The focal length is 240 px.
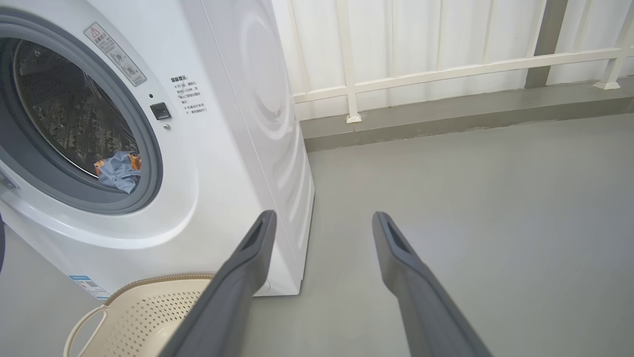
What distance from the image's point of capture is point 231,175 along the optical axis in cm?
33.5

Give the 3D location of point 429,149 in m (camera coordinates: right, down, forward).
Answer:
(0.397, -0.102, 0.843)

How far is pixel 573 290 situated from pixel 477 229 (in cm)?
18.9

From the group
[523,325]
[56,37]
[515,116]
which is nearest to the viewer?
[56,37]

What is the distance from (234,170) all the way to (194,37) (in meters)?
0.158

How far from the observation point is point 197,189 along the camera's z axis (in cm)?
35.5

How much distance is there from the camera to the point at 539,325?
0.362 meters

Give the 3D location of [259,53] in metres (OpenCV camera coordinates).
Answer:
(-0.092, -0.208, 0.401)

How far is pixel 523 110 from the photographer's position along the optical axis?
0.839 meters

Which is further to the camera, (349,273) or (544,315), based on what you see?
(349,273)

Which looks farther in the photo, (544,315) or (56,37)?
(544,315)

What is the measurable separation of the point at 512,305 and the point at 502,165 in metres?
0.443

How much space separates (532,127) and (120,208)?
3.899 ft

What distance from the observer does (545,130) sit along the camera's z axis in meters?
0.794

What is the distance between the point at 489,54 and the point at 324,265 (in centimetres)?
97.7

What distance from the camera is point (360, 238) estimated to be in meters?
0.600

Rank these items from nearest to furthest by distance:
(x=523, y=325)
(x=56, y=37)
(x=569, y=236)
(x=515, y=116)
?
(x=56, y=37) < (x=523, y=325) < (x=569, y=236) < (x=515, y=116)

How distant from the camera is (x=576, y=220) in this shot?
0.493 meters

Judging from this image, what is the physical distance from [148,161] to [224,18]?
230mm

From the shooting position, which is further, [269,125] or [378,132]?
[378,132]

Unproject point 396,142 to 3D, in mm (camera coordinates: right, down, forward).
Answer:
(308, -140, 929)

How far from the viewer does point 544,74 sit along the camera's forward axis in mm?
938

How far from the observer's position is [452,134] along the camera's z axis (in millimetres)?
890
